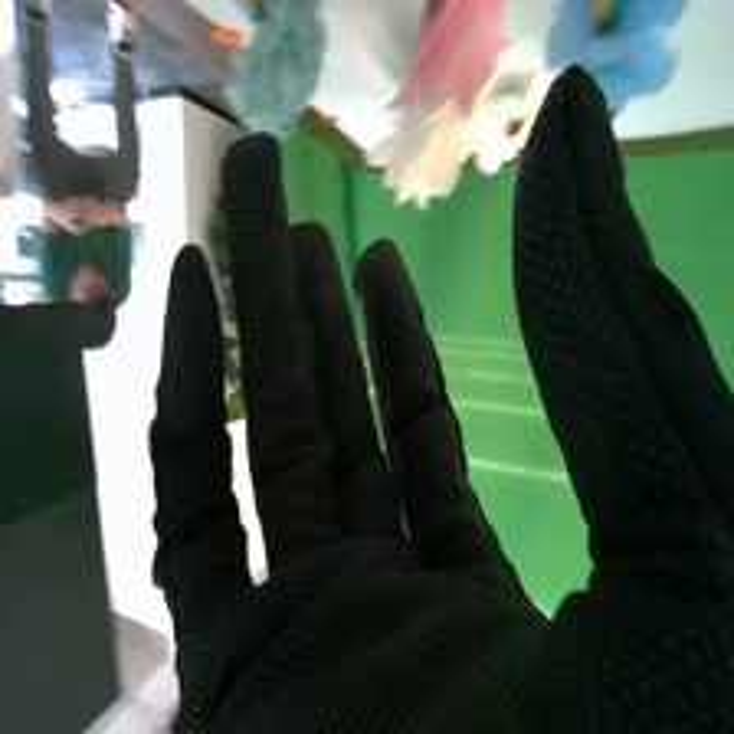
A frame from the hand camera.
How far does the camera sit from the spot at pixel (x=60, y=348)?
46.4 cm
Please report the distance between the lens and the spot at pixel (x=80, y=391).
48.4 cm
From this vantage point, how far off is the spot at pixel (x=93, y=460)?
49.9 cm
